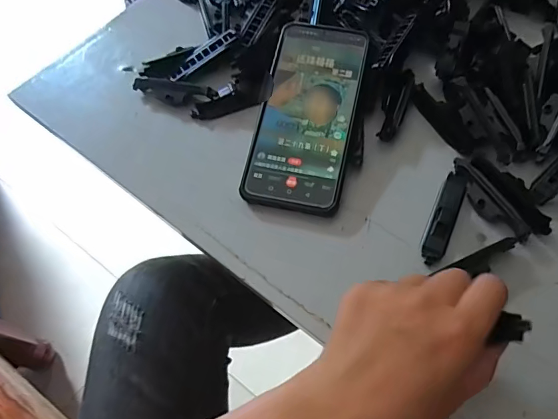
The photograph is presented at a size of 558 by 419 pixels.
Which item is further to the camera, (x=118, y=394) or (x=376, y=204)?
(x=118, y=394)

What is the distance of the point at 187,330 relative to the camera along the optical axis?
0.41 m

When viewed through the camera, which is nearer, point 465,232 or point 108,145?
point 465,232

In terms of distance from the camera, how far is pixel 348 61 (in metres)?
0.37

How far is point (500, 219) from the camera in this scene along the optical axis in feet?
1.05

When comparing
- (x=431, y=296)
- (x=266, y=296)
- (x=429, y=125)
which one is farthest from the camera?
(x=429, y=125)

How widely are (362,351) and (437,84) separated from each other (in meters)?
0.27

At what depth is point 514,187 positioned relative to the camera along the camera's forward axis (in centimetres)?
32.0

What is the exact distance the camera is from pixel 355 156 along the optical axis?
1.137 ft

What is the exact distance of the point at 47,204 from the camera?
1.20 metres

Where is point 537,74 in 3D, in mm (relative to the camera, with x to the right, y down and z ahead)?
(216, -112, 340)

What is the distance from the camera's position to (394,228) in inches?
13.07

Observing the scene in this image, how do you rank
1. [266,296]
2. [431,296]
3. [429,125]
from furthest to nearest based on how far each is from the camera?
[429,125] → [266,296] → [431,296]

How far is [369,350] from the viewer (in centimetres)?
21.6

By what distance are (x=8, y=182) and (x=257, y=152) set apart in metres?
1.02

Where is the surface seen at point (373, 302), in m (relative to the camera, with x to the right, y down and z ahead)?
(0.051, 0.050, 0.228)

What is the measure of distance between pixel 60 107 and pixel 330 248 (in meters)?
0.29

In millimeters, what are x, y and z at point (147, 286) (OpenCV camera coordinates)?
(-122, 72, 420)

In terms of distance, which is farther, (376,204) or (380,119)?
(380,119)

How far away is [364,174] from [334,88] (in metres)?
0.08

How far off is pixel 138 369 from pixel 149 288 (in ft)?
0.23

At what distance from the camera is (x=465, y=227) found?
32.3 centimetres

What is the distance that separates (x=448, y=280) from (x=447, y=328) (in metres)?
0.03
